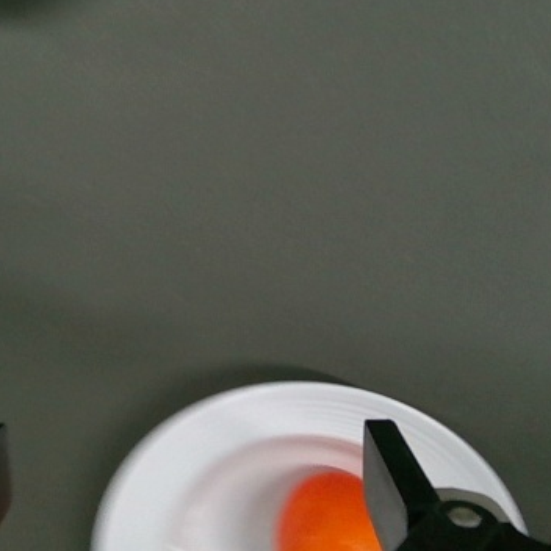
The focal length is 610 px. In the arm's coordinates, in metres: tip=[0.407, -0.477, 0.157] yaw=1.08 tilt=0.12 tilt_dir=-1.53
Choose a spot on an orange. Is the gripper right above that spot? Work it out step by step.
Orange: at (324, 540)
Going straight down, the gripper lands at: (239, 303)
Offset right in the picture ~ 0.042 m
Offset up in the picture ~ -0.095 m
Picture right, in the arm's axes = (cos(yaw), sin(yaw)) = (cos(1.08), sin(1.08)) = (0.471, 0.882)
Picture up, in the arm's axes = (-sin(yaw), cos(yaw)) = (-0.882, 0.471)
Move = offset right * picture right + offset up * picture up = 0.042 * (0.471, 0.882) + (-0.095) * (-0.882, 0.471) = (0.104, -0.008) m
Goal = tip + move = (0.407, -0.477) + (0.104, -0.008) = (0.511, -0.485) m
Distance to move = sqrt(0.104**2 + (-0.008)**2) = 0.104 m
Lined up (within 0.02 m)? 0.104 >= 0.02, so no
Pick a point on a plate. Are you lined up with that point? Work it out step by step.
Plate: at (223, 484)
Going straight down, the gripper lands at: (239, 303)
Offset right in the picture ~ -0.010 m
Offset up in the picture ~ -0.096 m
Picture right, in the arm's axes = (cos(yaw), sin(yaw)) = (cos(1.08), sin(1.08)) = (0.471, 0.882)
Picture up, in the arm's axes = (-sin(yaw), cos(yaw)) = (-0.882, 0.471)
Move = offset right * picture right + offset up * picture up = -0.010 * (0.471, 0.882) + (-0.096) * (-0.882, 0.471) = (0.080, -0.054) m
Goal = tip + move = (0.407, -0.477) + (0.080, -0.054) = (0.487, -0.531) m
Distance to move = sqrt(0.080**2 + (-0.054)**2) = 0.097 m
Lined up (within 0.02 m)? 0.097 >= 0.02, so no
